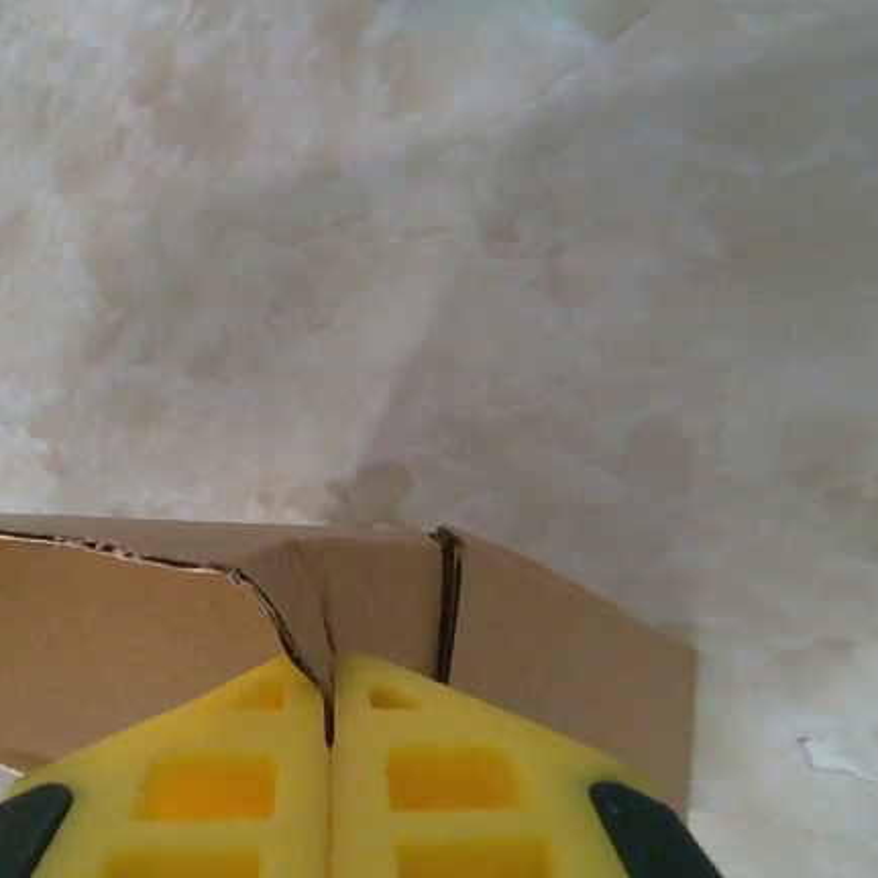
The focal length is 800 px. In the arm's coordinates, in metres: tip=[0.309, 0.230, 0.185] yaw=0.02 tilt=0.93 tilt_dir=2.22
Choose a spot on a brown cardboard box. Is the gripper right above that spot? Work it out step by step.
Brown cardboard box: at (45, 634)
Going straight down, the gripper lands at: (627, 651)
Offset right in the image ≈ -0.089 m
Offset up in the image ≈ 0.005 m
Image right, in the arm's axes = (cos(yaw), sin(yaw)) = (cos(0.02), sin(0.02)) = (1.000, 0.020)
Image up, in the arm's axes = (-sin(yaw), cos(yaw)) = (-0.020, 1.000)
Move = offset right · image right + offset up · image up = -0.089 · (1.000, 0.020) + 0.005 · (-0.020, 1.000) = (-0.089, 0.003) m
Goal = tip + move = (0.309, 0.230) + (-0.089, 0.003) = (0.220, 0.233) m
Length of the move = √((-0.089)² + 0.003²) = 0.089 m
Lined up (within 0.02 m)? 0.089 ≥ 0.02, so no
